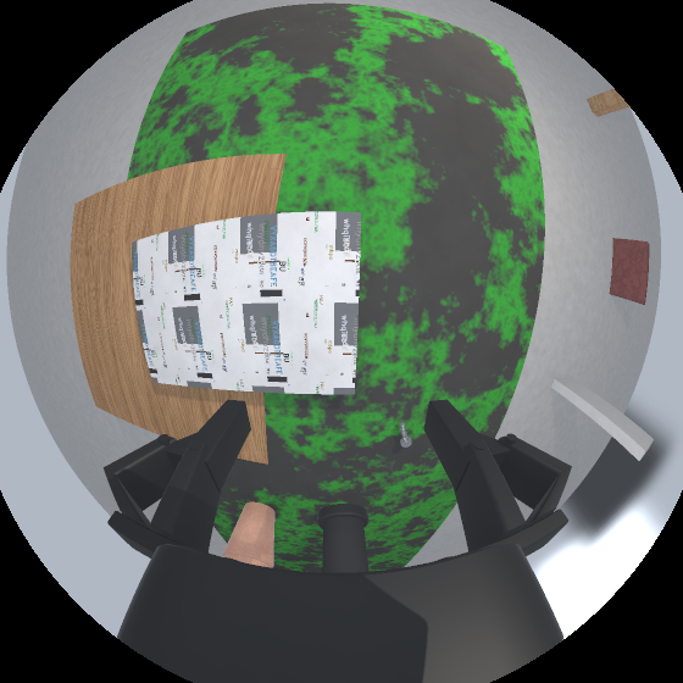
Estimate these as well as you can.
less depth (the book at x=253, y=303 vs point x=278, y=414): the book at x=253, y=303
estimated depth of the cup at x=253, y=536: 10 inches
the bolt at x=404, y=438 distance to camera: 10 inches
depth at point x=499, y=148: 6 inches
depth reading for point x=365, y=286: 8 inches
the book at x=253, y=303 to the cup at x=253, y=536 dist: 13 inches
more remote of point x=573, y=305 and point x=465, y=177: point x=573, y=305
